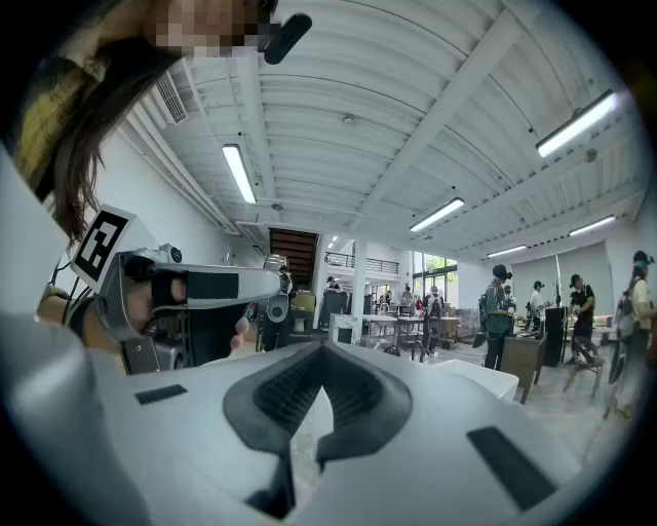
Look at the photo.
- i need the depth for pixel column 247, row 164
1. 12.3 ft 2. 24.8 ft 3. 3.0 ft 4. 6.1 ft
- 4
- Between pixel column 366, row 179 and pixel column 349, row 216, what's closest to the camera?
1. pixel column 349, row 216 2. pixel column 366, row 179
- 2
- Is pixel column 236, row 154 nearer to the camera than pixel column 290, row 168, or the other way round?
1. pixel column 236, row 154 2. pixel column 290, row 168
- 1
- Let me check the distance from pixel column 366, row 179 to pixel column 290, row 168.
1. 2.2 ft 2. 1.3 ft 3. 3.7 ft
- 3
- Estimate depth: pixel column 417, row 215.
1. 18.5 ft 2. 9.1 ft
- 2
